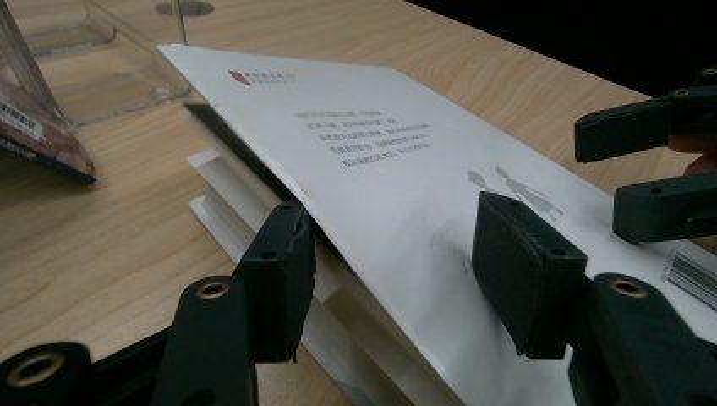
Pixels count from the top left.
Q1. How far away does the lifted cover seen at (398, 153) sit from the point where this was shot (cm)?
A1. 13.9 centimeters.

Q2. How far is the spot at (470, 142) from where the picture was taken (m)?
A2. 0.181 meters.

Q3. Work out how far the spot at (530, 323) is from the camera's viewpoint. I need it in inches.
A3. 2.7 inches.

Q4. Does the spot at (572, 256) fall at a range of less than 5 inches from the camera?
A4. Yep.

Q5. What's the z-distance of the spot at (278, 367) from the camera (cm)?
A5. 13.5 centimeters.

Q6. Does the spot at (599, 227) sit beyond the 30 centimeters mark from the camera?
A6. Nope.

